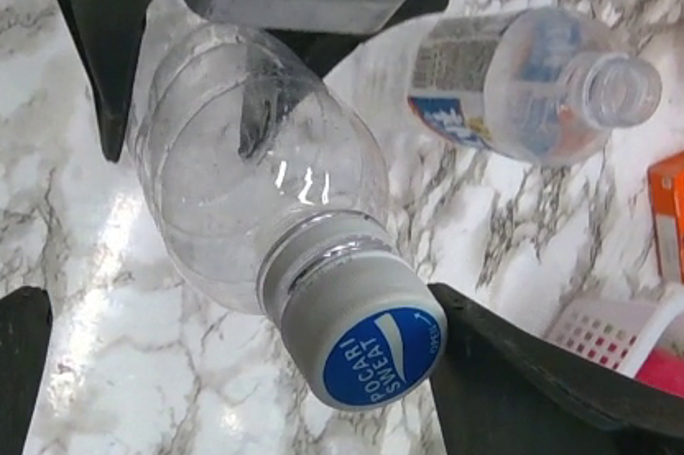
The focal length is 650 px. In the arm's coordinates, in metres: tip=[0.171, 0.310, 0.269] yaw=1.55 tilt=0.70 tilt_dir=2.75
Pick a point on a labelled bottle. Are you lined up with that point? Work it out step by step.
Labelled bottle: pixel (536, 86)
Going straight down, the gripper lands at: (225, 291)
Error right in the image: about 0.157 m
Error up in the image: about 0.042 m
Image right, in the arm's axes = (cos(yaw), sin(yaw)) = (cos(1.55), sin(1.55)) = (0.021, 1.000)
Image up, in the arm's axes = (-sin(yaw), cos(yaw)) = (-1.000, 0.021)
Move = error right * image right + error up * image up = 0.157 * (0.021, 1.000) + 0.042 * (-1.000, 0.021) = (-0.039, 0.158) m
Target = tip + move = (0.171, 0.310) + (-0.039, 0.158) = (0.132, 0.468) m
Distance to move = sqrt((-0.039)^2 + 0.158^2) = 0.163 m
Lined up (within 0.02 m)? 0.163 >= 0.02, so no
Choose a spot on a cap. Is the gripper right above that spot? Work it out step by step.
Cap: pixel (360, 324)
Going straight down, the gripper lands at: (225, 291)
Error right in the image: about 0.015 m
Error up in the image: about 0.006 m (as if seen from straight overhead; perspective puts the point's pixel below the landing spot)
Image right, in the arm's axes = (cos(yaw), sin(yaw)) = (cos(1.55), sin(1.55)) = (0.021, 1.000)
Image up, in the arm's axes = (-sin(yaw), cos(yaw)) = (-1.000, 0.021)
Move = error right * image right + error up * image up = 0.015 * (0.021, 1.000) + 0.006 * (-1.000, 0.021) = (-0.006, 0.015) m
Target = tip + move = (0.171, 0.310) + (-0.006, 0.015) = (0.165, 0.325) m
Distance to move = sqrt((-0.006)^2 + 0.015^2) = 0.016 m
Lined up (within 0.02 m)? 0.016 < 0.02, so yes
